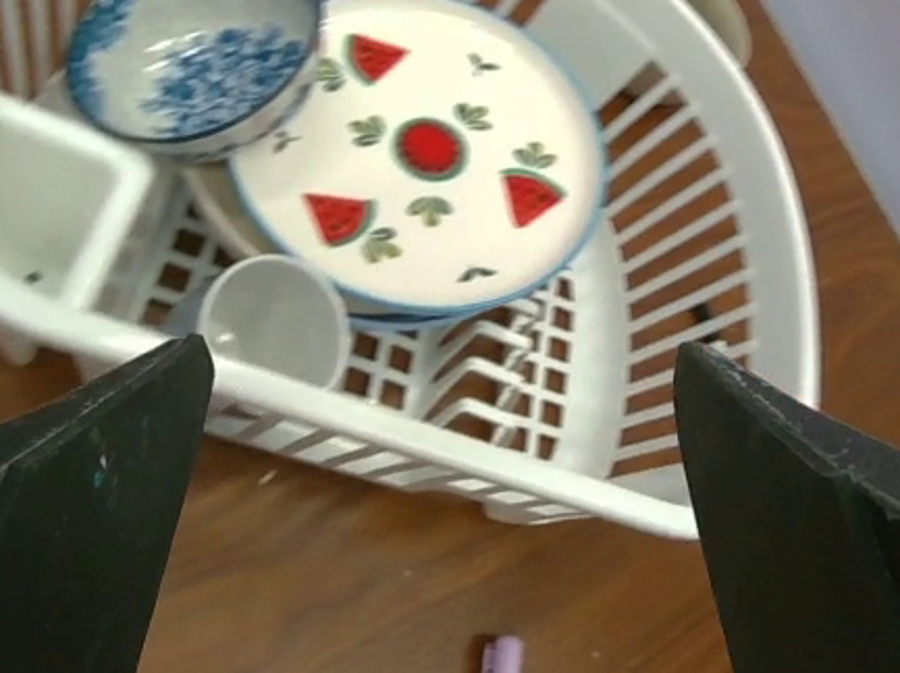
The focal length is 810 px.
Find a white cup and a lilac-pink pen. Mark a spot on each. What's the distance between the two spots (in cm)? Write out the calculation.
White cup: at (273, 314), depth ≈ 35.1 cm
Lilac-pink pen: at (504, 655), depth ≈ 40.4 cm
Gap across the image ≈ 20.4 cm
Depth gap = 40.4 - 35.1 = 5.3 cm
Distance = √(gap across the image² + depth gap²) = √(20.4² + 5.3²) = 21.1 cm
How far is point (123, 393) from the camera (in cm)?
11.1
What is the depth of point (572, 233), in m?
0.43
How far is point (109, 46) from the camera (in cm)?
37.5
